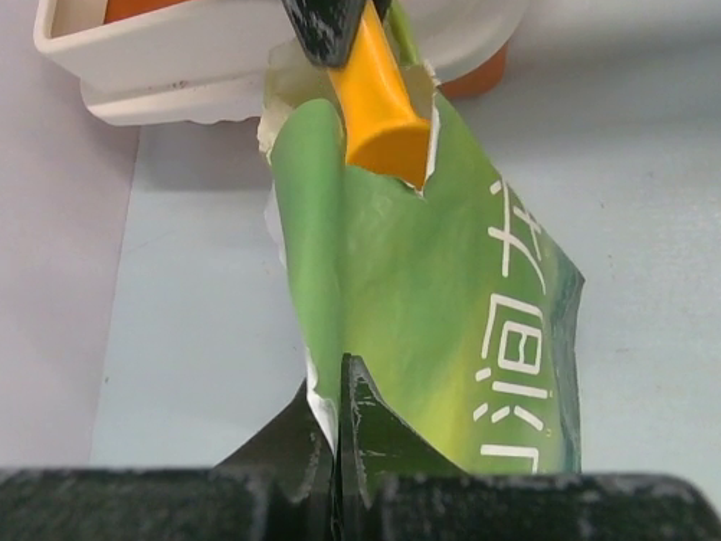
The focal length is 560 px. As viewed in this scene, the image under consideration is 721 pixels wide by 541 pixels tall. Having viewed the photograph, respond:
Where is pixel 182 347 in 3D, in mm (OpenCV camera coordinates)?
(-169, 73, 526)

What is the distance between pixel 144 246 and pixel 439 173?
45.6cm

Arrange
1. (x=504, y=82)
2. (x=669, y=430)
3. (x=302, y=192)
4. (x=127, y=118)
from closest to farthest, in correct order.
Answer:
1. (x=302, y=192)
2. (x=669, y=430)
3. (x=504, y=82)
4. (x=127, y=118)

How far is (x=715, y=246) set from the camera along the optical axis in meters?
0.341

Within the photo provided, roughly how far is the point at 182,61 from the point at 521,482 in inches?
16.58

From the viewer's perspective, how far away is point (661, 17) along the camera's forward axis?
0.377m

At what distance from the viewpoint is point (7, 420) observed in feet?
1.591

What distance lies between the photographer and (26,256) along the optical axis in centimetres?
49.8

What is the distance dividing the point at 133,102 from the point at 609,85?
35.6cm

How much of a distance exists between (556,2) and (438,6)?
0.150 meters

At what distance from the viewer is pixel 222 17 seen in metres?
0.345

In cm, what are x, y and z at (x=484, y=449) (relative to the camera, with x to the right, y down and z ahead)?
(4.2, 6.1, 19.0)

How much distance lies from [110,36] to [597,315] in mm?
378

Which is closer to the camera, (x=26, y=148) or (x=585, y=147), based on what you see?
(x=585, y=147)

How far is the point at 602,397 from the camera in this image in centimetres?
35.5

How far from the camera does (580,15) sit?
403mm

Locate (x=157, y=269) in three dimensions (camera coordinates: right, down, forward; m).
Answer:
(-0.204, -0.001, 0.558)

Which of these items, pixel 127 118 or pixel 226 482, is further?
pixel 127 118

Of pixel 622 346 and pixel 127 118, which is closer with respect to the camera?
pixel 622 346

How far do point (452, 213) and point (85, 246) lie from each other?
47.1 centimetres

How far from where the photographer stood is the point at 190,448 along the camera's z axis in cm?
50.1

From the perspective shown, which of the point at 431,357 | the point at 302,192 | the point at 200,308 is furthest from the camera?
the point at 200,308

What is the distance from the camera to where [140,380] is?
0.543 m
